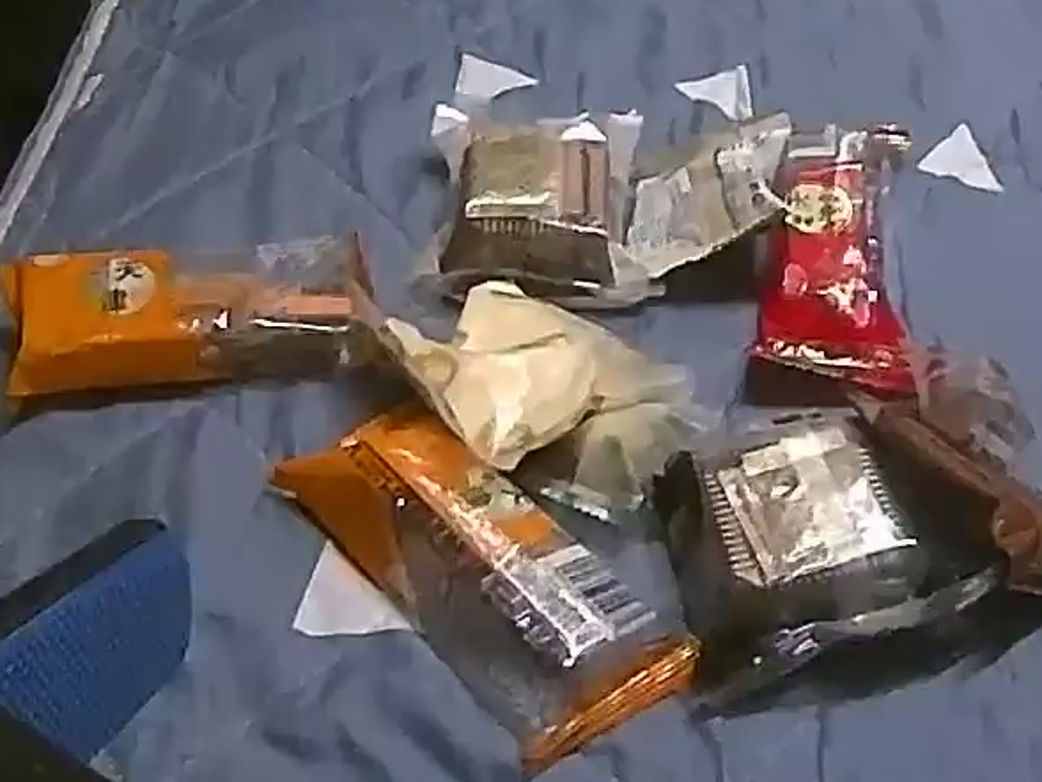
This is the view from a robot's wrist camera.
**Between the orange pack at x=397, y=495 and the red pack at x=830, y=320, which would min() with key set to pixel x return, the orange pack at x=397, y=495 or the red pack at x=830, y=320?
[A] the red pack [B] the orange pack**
[B]

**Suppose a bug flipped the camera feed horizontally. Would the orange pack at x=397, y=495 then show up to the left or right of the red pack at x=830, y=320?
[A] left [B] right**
[B]

